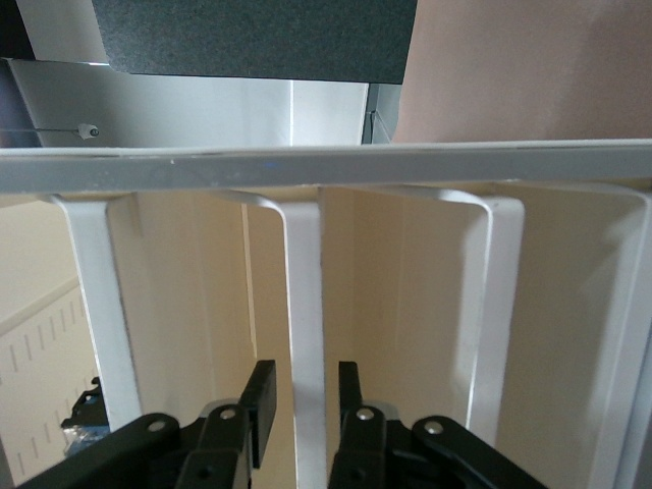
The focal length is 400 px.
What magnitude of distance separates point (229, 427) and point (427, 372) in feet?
0.338

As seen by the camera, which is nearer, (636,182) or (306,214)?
(306,214)

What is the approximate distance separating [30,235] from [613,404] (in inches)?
10.45

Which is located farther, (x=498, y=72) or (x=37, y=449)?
(x=498, y=72)

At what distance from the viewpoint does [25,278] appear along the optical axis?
0.173 metres

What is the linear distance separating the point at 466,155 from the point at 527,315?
0.132 metres

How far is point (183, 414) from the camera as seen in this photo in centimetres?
17.5

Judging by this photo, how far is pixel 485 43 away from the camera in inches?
12.80

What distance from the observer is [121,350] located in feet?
0.431

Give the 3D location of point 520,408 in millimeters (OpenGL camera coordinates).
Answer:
(115, -96, -235)

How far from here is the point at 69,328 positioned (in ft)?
0.670

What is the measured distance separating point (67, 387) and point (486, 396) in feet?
0.660

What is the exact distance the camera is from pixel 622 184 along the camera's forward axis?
14.6 cm

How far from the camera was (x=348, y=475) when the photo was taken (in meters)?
0.088

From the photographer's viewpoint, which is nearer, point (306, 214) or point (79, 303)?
point (306, 214)

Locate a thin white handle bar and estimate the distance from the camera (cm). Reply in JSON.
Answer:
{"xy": [306, 337], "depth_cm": 12.6}

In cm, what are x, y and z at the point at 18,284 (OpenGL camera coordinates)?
(-13.4, -1.5, -16.9)

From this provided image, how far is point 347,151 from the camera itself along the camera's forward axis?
0.390 ft
